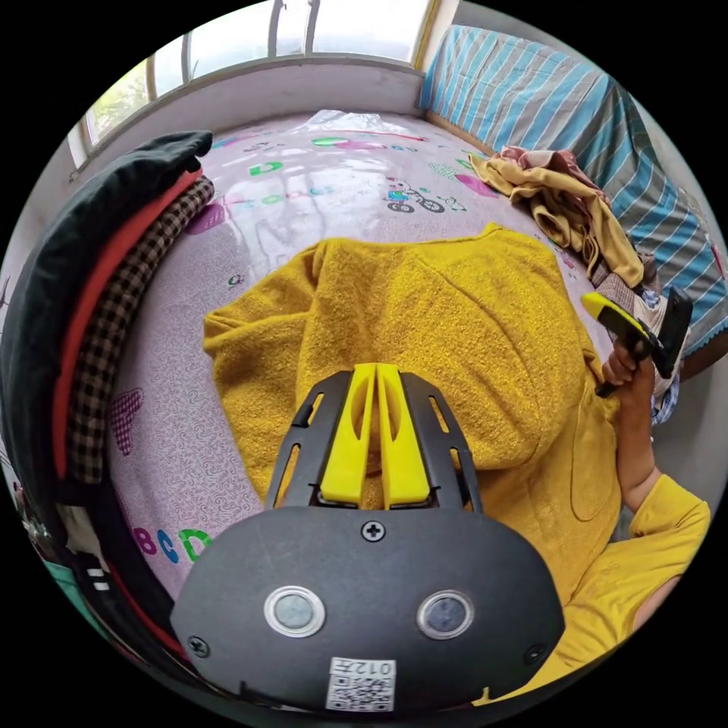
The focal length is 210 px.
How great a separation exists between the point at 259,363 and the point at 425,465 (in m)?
0.152

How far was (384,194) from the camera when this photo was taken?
1.119 feet

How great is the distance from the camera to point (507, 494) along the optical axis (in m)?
0.179

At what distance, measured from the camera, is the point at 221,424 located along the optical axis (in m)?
0.182

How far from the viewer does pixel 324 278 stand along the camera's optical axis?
0.585 ft

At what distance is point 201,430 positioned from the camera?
175 millimetres

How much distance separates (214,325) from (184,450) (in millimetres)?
134

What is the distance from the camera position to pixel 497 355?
0.143 m

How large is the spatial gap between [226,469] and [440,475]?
7.98 inches

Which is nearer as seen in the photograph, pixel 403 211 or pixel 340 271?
pixel 340 271

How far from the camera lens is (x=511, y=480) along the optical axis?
182mm

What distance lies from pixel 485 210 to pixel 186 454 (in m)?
0.710

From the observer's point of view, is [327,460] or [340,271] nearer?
[327,460]

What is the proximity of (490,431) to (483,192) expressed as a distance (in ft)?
2.209

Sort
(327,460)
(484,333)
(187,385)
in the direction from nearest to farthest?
(327,460) < (484,333) < (187,385)

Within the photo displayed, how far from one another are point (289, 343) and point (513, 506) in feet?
0.943

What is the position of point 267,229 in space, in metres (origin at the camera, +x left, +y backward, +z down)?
(0.161, -0.276, -0.226)

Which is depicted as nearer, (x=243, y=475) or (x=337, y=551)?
(x=337, y=551)

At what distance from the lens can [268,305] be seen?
8.12 inches

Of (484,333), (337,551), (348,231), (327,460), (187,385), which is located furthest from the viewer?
(348,231)

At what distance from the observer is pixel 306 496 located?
6.0 centimetres

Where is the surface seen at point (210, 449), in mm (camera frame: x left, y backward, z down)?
(158, -171, 79)

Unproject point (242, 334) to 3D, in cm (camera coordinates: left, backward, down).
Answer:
(10.2, -15.4, -2.9)
